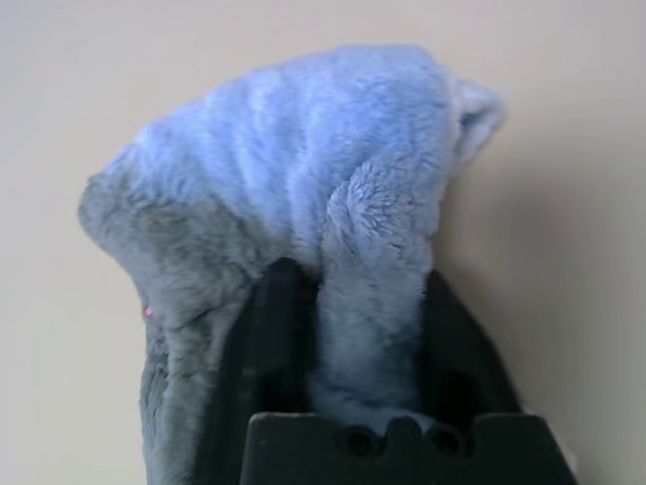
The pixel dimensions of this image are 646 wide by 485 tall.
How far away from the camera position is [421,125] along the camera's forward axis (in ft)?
0.299

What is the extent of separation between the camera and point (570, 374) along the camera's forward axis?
103mm

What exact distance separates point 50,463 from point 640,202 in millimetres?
201

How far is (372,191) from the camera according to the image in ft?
0.294

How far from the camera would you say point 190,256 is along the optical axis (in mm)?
101

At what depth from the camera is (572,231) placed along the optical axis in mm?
111

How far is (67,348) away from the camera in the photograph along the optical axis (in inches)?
5.87

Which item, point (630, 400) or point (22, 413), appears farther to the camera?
point (22, 413)

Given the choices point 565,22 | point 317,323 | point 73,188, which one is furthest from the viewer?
point 73,188

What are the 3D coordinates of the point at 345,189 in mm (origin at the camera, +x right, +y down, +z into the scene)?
(7, -12, 93)

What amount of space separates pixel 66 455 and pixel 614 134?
0.661 feet

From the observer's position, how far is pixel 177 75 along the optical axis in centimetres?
17.5

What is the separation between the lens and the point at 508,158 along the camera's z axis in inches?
4.85

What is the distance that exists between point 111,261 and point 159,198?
6.9cm

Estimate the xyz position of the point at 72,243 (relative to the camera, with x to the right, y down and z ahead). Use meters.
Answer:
(-0.102, 0.000, 0.164)

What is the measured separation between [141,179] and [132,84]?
0.107 meters

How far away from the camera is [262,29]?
0.546ft

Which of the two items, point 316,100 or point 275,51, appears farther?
point 275,51

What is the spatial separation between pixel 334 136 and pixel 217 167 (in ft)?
0.102

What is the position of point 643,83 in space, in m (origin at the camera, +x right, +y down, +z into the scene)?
(0.095, -0.046, 0.114)

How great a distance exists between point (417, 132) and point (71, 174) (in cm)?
16.0

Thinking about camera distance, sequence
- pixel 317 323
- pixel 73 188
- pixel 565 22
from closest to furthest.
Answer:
pixel 317 323 < pixel 565 22 < pixel 73 188
